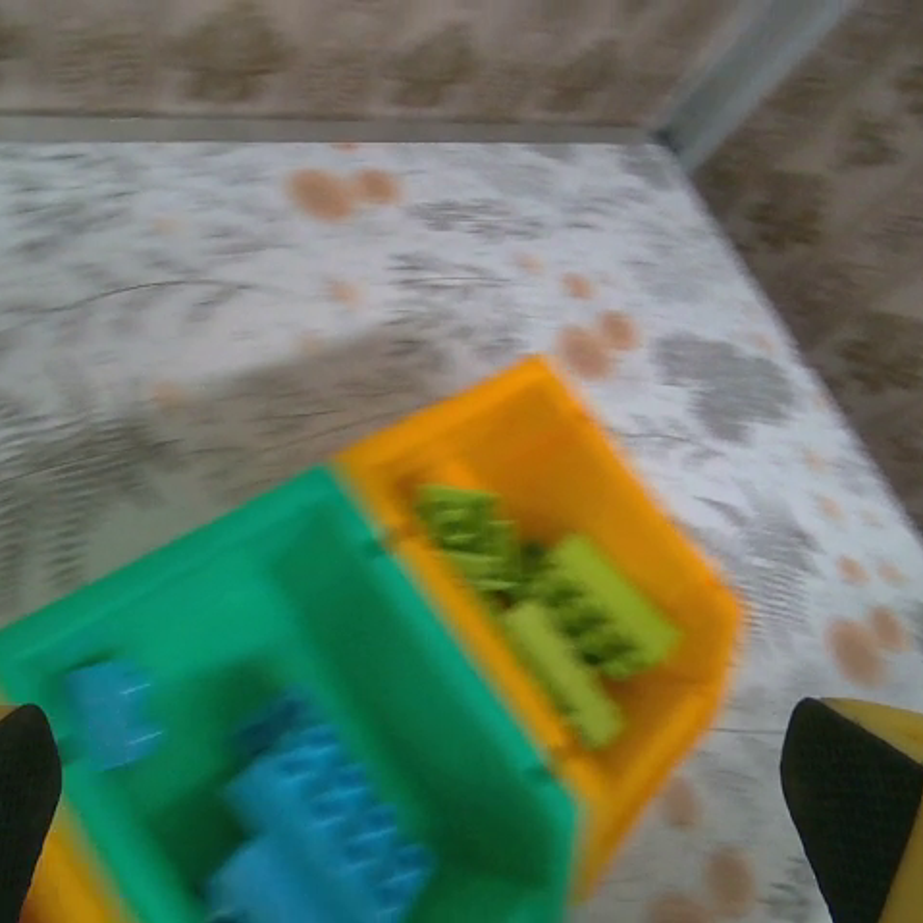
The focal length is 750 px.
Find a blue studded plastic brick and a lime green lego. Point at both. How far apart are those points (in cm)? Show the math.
Blue studded plastic brick: at (108, 692), depth: about 23.5 cm
Lime green lego: at (540, 644), depth: about 30.9 cm
Offset in the image plane: about 14.9 cm
Depth offset = 30.9 - 23.5 = 7.4 cm
Straight-line distance = sqrt(offset in the image plane^2 + depth offset^2) = sqrt(14.9^2 + 7.4^2) = 16.6 cm
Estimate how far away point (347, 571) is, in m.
0.258
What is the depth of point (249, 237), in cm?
38.8
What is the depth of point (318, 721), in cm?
25.2
